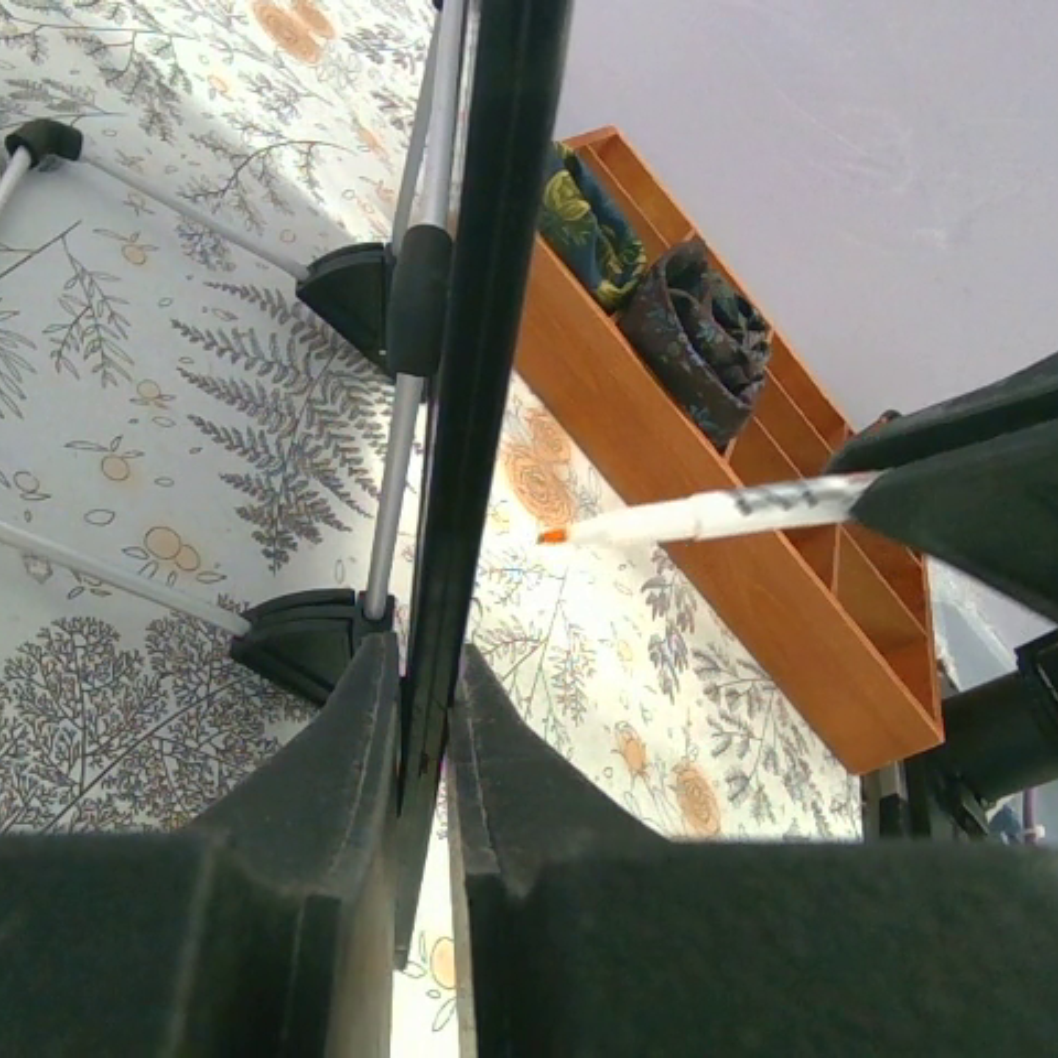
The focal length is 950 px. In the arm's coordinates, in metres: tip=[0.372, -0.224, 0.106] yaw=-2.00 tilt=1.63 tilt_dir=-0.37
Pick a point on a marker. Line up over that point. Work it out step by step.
Marker: at (812, 501)
Where the gripper would land: (128, 877)
Offset right in the picture ≈ 0.083 m
Offset up in the picture ≈ 0.066 m
Picture right, in the arm's axes = (cos(yaw), sin(yaw)) = (cos(-2.00), sin(-2.00)) = (-0.416, -0.909)
Picture up, in the arm's axes = (-sin(yaw), cos(yaw)) = (0.909, -0.416)
Move = offset right × picture right + offset up × picture up = 0.083 × (-0.416, -0.909) + 0.066 × (0.909, -0.416) = (0.025, -0.103) m
New position = tip + move = (0.372, -0.224) + (0.025, -0.103) = (0.397, -0.327) m
Length of the move = √(0.025² + (-0.103)²) = 0.106 m
Lined up before moving (within 0.02 m)? 0.106 ≥ 0.02, so no
